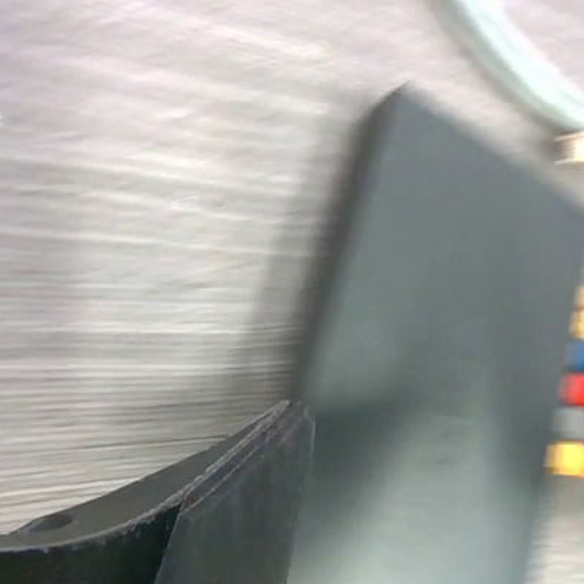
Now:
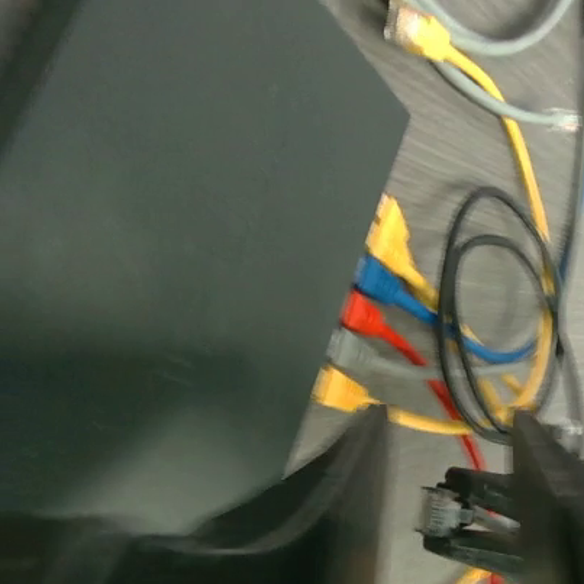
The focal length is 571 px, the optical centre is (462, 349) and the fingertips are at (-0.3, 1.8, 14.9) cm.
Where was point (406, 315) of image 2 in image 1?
out of view
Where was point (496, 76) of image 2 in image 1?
out of view
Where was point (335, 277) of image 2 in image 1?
[540, 369]
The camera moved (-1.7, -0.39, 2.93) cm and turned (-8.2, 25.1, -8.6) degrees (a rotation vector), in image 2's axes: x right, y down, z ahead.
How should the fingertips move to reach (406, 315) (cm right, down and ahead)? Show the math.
In image 1: out of view, so can't triangulate
Estimated depth: about 26.4 cm
Right of the camera = (x - centre x) * depth / focal length = (406 - 462) * 26.4 / 571 = -2.6 cm
Down from the camera = (y - centre y) * depth / focal length = (315 - 349) * 26.4 / 571 = -1.6 cm
Offset = (right, down, depth) - fingertips = (-2.6, -1.6, 26.4) - (-0.3, 1.8, 14.9) = (-2.3, -3.4, 11.5) cm
Between the fingers? no
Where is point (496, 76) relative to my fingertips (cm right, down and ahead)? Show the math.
In image 1: out of view, so can't triangulate
Estimated depth: about 29.4 cm
Right of the camera: about 1.8 cm
Down from the camera: about -14.2 cm
Offset = (right, down, depth) - fingertips = (1.8, -14.2, 29.4) - (-0.3, 1.8, 14.9) = (2.1, -16.0, 14.5) cm
Between the fingers? no
